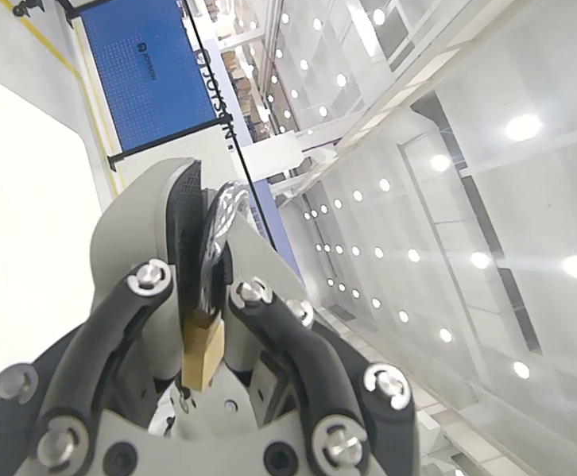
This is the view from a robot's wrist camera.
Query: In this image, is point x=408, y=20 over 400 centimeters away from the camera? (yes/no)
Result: Yes
